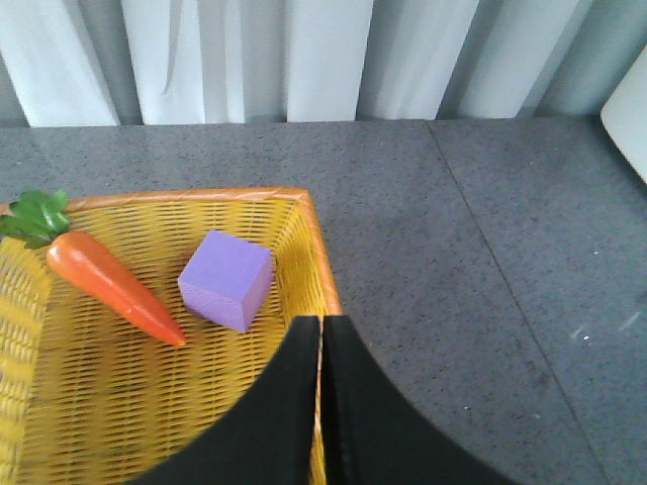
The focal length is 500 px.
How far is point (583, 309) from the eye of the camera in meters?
0.532

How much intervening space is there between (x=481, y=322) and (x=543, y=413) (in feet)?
0.319

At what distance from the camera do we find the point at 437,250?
56.0 cm

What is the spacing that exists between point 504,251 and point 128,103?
48.3cm

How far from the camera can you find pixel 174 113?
617 mm

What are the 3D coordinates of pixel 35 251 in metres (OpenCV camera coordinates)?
(-0.253, 0.018, 0.447)

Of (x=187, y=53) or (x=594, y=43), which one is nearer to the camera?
(x=187, y=53)

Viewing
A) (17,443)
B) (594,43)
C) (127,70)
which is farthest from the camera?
(594,43)

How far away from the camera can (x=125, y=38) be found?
55.8cm

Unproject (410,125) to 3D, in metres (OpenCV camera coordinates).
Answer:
(0.126, -0.145, 0.690)

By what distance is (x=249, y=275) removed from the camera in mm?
422

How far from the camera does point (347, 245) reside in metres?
0.547

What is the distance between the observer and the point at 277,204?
0.495 meters

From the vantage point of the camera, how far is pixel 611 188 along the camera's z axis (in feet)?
2.176

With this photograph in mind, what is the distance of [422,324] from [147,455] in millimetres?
271

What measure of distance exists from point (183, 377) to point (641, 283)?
19.77 inches

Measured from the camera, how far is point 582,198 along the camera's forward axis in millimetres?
643

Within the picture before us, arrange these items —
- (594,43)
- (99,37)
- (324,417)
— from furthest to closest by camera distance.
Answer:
(594,43) > (99,37) > (324,417)

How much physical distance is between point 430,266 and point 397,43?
0.897ft

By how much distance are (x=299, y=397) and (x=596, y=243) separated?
61.6 cm

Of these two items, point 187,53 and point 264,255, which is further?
point 187,53

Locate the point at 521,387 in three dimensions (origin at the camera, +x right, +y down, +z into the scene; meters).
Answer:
(0.187, 0.146, 0.467)

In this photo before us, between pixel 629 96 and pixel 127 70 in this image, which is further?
pixel 629 96
